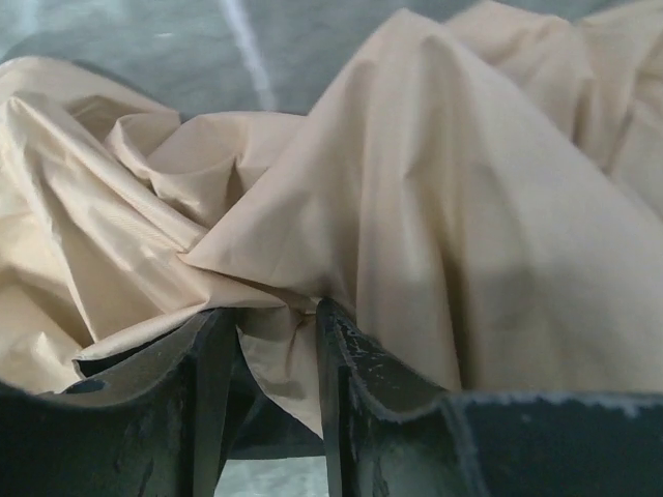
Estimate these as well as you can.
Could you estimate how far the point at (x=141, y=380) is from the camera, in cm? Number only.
7.4
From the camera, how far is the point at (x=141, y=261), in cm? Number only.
13.7
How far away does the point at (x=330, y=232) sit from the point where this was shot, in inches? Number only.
5.4
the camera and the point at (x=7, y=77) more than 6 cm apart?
Yes
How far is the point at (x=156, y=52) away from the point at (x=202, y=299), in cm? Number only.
8.3
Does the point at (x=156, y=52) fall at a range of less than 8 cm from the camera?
No
